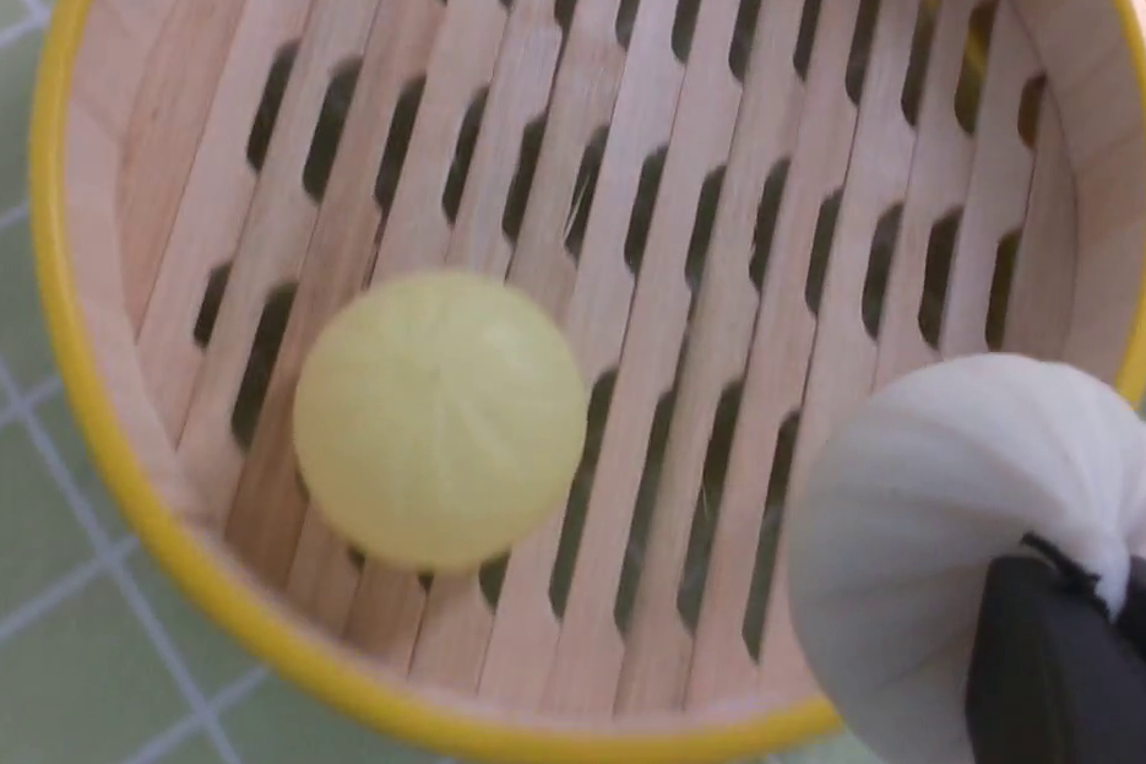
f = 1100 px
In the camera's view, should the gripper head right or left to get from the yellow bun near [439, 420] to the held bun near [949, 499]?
right
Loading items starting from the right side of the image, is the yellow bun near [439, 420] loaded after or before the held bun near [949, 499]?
after
